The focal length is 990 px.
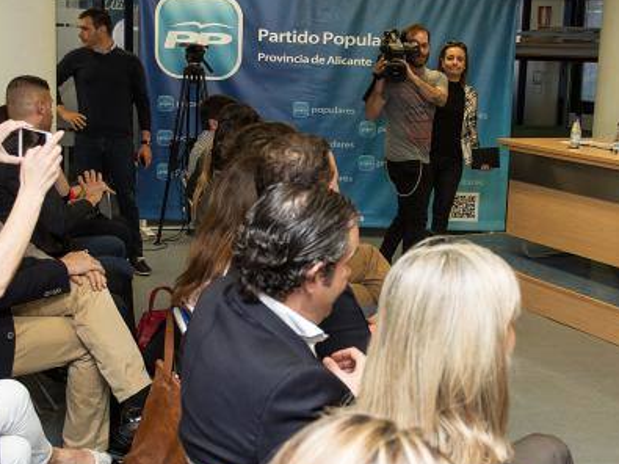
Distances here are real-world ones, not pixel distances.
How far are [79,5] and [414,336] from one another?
7090 mm

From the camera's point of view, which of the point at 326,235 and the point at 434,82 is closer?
the point at 326,235

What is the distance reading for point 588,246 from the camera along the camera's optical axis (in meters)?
5.90

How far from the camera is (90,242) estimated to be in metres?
4.74

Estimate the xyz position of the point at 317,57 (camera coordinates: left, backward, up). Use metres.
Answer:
(-0.06, -7.57, 1.32)

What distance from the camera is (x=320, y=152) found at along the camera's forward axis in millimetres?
3336

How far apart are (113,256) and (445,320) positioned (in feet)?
10.7

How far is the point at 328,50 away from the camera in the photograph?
24.8ft

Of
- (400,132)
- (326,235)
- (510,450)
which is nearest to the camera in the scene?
(510,450)

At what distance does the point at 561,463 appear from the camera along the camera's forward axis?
2.16 m

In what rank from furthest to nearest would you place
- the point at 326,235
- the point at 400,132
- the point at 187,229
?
the point at 187,229 > the point at 400,132 > the point at 326,235

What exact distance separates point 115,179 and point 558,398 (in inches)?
129

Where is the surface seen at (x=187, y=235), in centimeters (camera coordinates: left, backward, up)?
(92, -759, -3)

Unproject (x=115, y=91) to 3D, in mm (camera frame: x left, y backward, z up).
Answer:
(1201, -6250, 868)

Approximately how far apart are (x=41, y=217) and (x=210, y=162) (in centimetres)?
73

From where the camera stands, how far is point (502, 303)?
1.62 m

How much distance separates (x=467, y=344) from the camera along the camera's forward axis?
5.19 ft

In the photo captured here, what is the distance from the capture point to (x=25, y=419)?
9.10ft

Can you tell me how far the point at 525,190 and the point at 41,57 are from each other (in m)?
3.09

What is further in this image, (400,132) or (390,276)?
(400,132)

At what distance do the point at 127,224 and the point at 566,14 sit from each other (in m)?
7.28

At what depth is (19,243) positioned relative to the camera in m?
2.26
